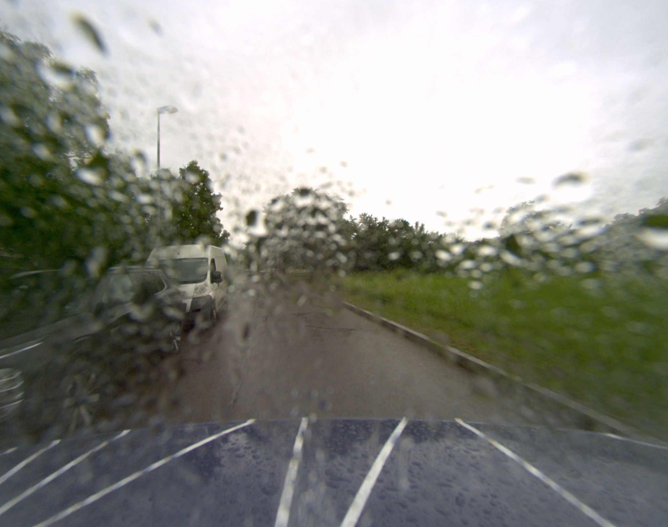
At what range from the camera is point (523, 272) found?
26737 millimetres

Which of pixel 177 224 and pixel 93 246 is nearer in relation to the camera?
pixel 93 246

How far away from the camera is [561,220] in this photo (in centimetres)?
2766

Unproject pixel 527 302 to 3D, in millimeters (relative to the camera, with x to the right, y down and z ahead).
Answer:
(5062, 1052, 8429)

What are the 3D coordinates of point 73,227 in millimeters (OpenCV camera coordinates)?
(-4660, -644, 4896)

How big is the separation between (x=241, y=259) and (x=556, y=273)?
6143cm

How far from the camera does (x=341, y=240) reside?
78.3 ft

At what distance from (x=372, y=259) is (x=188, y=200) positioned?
17.7m

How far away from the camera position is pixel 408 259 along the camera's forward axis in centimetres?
2784

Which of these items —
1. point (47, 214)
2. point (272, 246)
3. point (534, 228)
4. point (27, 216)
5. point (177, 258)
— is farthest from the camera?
point (272, 246)

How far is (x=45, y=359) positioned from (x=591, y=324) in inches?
317

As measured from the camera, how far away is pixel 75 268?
14.3 m

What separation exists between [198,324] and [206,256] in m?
2.31

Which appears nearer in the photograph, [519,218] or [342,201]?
[342,201]

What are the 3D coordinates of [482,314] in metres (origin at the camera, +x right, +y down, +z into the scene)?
(3.44, 1.21, 7.36)

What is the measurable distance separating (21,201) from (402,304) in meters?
9.34

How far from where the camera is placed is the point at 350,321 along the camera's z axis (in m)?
9.36

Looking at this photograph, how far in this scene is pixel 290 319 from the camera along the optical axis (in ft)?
31.7

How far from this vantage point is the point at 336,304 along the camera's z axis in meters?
12.4

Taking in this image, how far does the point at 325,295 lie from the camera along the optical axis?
52.8 feet

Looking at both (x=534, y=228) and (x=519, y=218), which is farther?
(x=519, y=218)

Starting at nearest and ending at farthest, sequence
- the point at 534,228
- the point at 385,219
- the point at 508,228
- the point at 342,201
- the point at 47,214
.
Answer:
the point at 47,214 → the point at 342,201 → the point at 534,228 → the point at 508,228 → the point at 385,219

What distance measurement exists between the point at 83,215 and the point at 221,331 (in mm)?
4338
